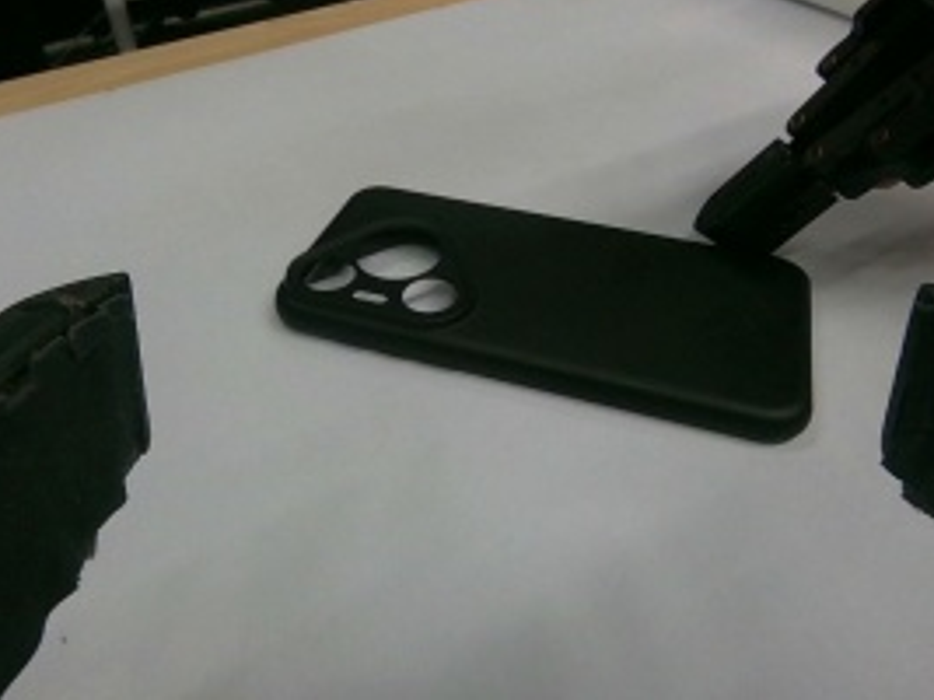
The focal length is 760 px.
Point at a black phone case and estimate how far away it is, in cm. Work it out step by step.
Position in the image: (652, 323)
Endpoints: (317, 245), (808, 358)
Span in pixels = √((808 − 317)² + (358 − 245)²) = 504 px
Physical span ≈ 15.9 cm
Depth = focal length × physical span / span in pixels = 760 × 15.9 / 504 = 24.0 cm
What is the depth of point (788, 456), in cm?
20.3
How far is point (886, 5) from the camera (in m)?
0.237
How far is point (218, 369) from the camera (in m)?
0.233
